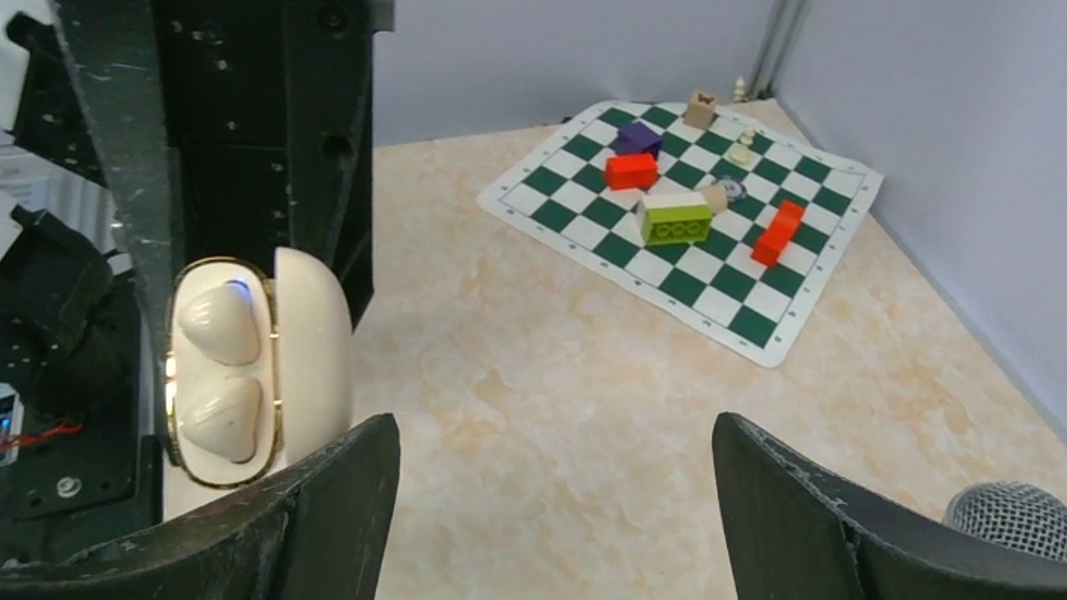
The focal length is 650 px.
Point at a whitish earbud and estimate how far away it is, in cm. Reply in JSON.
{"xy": [218, 324], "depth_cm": 14.0}
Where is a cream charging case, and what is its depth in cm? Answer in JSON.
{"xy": [258, 374], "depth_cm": 14.6}
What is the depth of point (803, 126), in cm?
82.1
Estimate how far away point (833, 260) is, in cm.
66.0
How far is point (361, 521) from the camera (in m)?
0.120
